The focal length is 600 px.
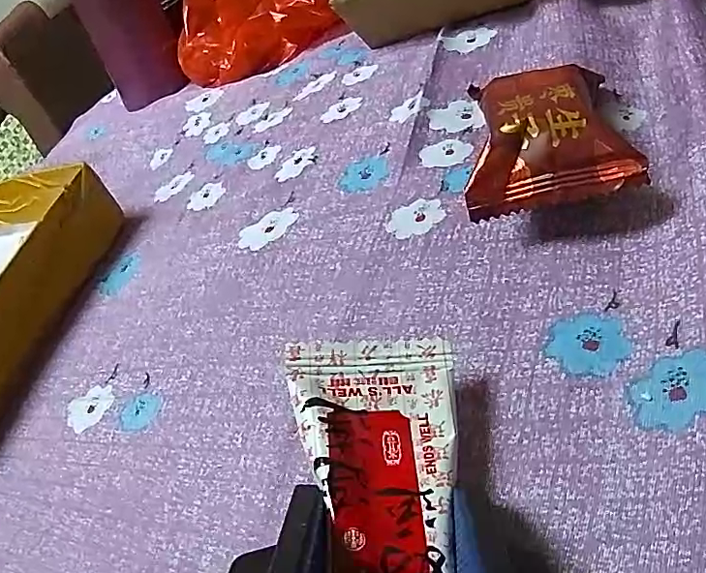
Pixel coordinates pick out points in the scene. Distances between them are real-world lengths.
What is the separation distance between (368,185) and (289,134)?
78 mm

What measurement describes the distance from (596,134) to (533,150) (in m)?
0.018

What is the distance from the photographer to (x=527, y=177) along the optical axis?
0.156 meters

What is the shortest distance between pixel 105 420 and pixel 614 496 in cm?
17.4

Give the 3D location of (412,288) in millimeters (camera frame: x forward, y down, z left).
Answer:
(177, 1, -18)

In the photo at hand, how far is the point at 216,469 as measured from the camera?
0.535 feet

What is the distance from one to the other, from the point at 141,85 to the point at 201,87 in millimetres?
70

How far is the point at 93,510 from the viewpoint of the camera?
0.572ft

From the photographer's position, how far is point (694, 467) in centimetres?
10.4

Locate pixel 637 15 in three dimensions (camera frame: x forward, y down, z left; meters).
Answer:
(0.222, -0.123, -0.122)

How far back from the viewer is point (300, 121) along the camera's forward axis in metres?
0.285

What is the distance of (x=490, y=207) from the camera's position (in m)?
0.162

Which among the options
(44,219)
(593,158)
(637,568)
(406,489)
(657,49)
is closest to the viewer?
(637,568)

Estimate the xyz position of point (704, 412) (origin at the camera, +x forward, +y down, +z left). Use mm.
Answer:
(110, 26, -76)

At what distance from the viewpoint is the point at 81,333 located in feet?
0.830

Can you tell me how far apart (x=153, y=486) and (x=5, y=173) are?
6.384 ft

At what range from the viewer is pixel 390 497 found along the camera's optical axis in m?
0.116

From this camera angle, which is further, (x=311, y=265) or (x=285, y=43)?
(x=285, y=43)

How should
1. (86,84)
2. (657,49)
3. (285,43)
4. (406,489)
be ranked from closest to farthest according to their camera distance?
(406,489) → (657,49) → (285,43) → (86,84)

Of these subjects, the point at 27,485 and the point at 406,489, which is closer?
the point at 406,489

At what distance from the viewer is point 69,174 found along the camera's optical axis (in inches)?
11.92

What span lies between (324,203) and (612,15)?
15.4cm

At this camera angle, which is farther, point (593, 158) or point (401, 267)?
point (401, 267)
